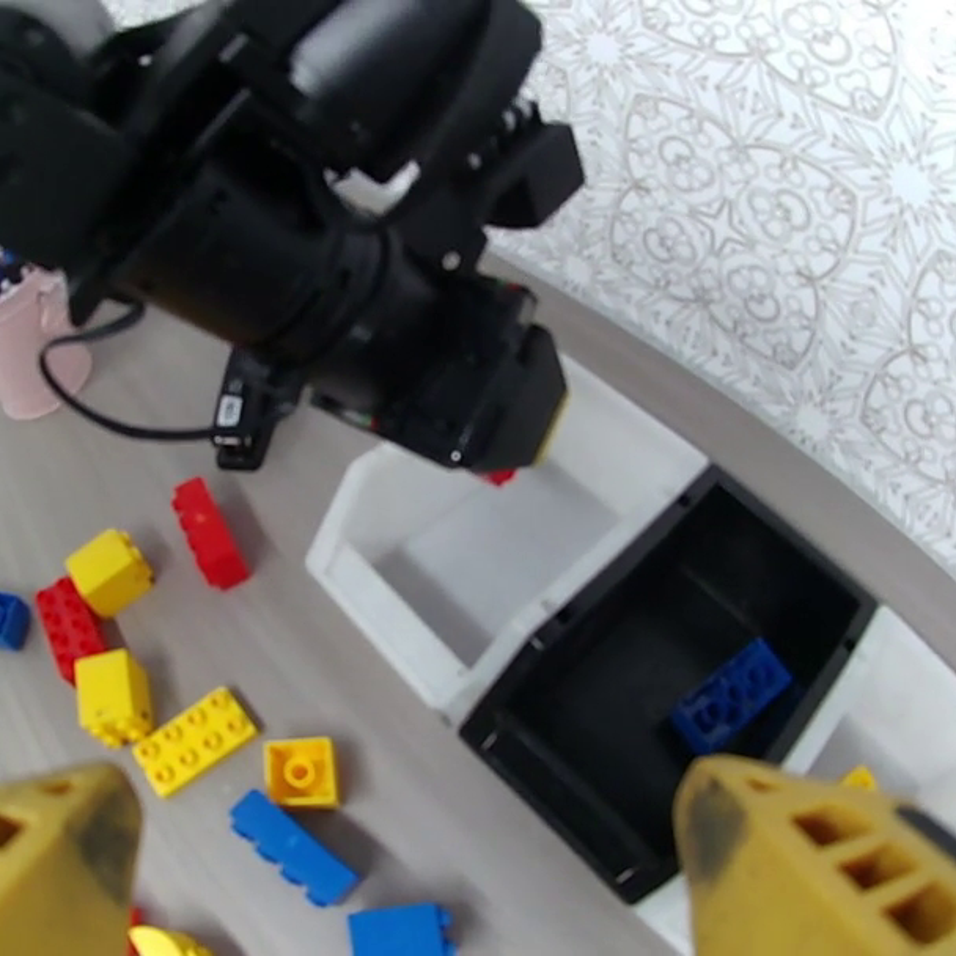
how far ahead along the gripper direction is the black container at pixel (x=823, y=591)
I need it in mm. Approx. 163 mm.
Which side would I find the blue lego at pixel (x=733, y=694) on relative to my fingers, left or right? Right.
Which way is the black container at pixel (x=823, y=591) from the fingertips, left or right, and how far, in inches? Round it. 8 in to the right.
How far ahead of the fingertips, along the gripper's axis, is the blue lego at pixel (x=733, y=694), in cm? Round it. Approx. 16 cm.
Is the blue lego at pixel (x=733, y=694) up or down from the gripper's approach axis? Down.
